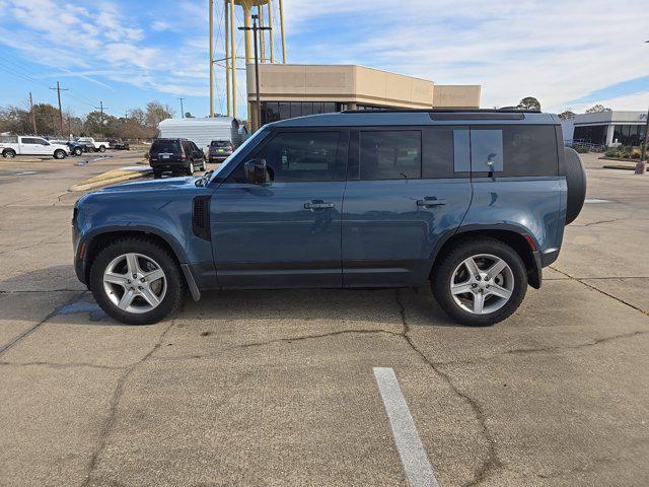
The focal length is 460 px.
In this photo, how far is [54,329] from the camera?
14.1 feet

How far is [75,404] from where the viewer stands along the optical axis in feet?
10.1

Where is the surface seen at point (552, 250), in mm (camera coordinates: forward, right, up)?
(4277, 2127, -62)

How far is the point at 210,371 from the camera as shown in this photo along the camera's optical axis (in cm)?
351

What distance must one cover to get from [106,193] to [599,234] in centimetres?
838

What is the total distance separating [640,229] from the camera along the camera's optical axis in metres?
9.07

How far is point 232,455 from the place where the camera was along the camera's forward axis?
259 cm

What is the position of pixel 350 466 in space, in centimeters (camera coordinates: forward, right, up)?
(250, 14, -122)

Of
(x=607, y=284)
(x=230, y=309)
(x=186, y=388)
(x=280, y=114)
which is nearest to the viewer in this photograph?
(x=186, y=388)

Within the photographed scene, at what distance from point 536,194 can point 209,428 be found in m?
3.35

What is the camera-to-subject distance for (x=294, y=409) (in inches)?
119

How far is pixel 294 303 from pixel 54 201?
1223 cm

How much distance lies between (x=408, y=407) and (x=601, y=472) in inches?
43.7

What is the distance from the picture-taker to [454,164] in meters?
4.17

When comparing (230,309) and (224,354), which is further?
(230,309)

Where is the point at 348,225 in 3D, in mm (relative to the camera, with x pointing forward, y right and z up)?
(4102, 214, 159)

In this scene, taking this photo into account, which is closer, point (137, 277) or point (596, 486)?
point (596, 486)

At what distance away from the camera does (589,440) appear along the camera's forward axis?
8.89 ft

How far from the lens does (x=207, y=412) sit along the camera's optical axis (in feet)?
9.82

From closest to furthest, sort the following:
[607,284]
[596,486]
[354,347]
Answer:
[596,486], [354,347], [607,284]

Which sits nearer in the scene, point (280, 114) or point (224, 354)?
point (224, 354)

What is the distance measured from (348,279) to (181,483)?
231 centimetres

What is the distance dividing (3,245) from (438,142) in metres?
7.67
